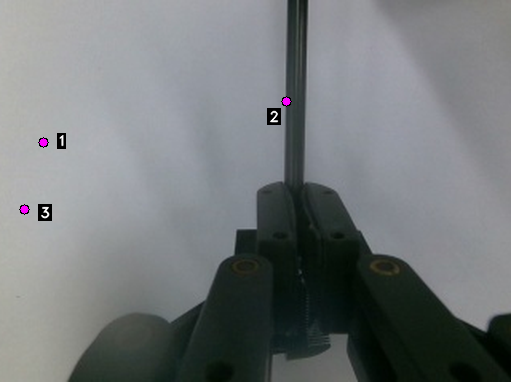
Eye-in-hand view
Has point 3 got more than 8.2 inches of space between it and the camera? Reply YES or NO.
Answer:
NO
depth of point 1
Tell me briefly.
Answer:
About 5.7 inches from the camera.
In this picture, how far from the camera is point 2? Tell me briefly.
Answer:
Somewhere near 4.7 inches.
